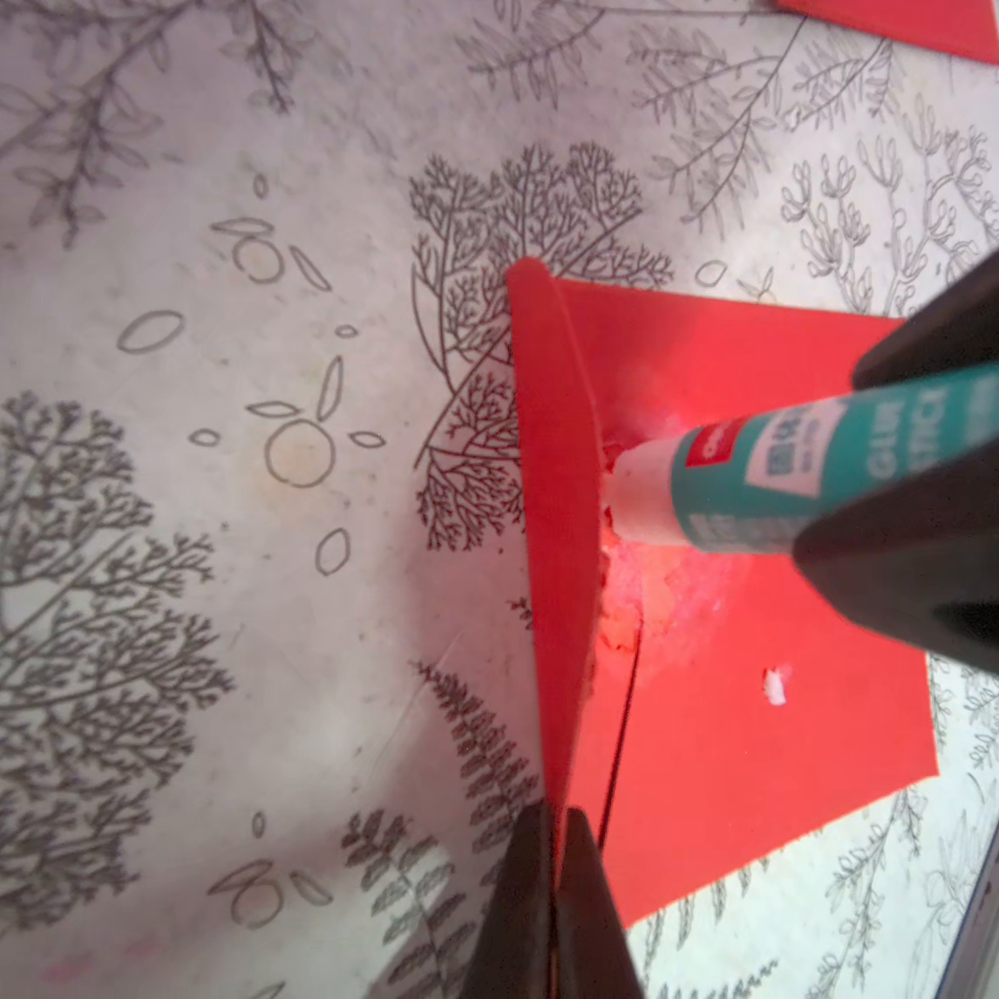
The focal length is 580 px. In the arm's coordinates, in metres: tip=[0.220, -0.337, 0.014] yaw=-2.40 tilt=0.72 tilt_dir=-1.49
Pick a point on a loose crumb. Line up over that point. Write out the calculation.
Loose crumb: pixel (774, 686)
Spot straight below the gripper: (558, 818)
Gap right in the image ≈ 0.050 m
Gap up in the image ≈ 0.015 m
Image right, in the arm's axes = (cos(yaw), sin(yaw)) = (cos(-2.40), sin(-2.40)) = (-0.737, -0.675)
Image up, in the arm's axes = (-sin(yaw), cos(yaw)) = (0.675, -0.737)
Move = gap right × image right + gap up × image up = 0.050 × (-0.737, -0.675) + 0.015 × (0.675, -0.737) = (-0.027, -0.045) m
New position = tip + move = (0.220, -0.337) + (-0.027, -0.045) = (0.193, -0.382) m
Distance to move = √((-0.027)² + (-0.045)²) = 0.052 m
Lined up to begin with (within 0.02 m)? 0.052 ≥ 0.02, so no
